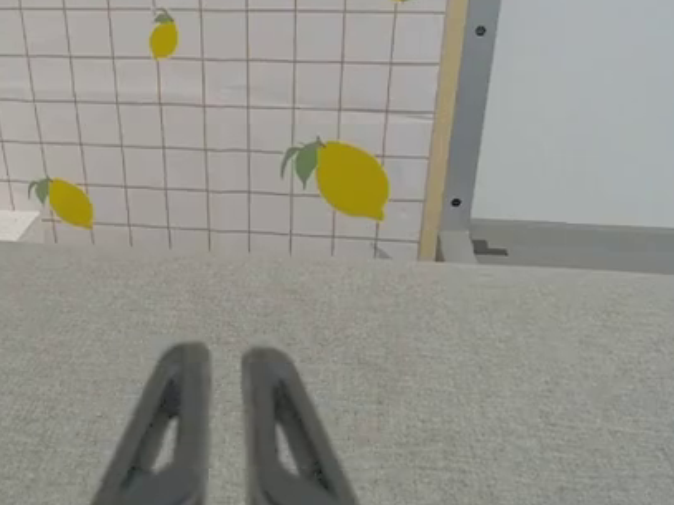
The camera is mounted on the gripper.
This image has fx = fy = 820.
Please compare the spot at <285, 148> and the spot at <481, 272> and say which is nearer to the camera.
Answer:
the spot at <481, 272>
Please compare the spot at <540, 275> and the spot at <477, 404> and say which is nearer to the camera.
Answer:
the spot at <477, 404>
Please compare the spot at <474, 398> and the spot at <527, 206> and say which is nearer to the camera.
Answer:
the spot at <474, 398>
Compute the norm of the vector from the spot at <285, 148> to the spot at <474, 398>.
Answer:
about 61.6 centimeters
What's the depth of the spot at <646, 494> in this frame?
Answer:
about 28.4 centimeters
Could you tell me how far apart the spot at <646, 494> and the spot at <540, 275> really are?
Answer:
about 16.5 centimeters
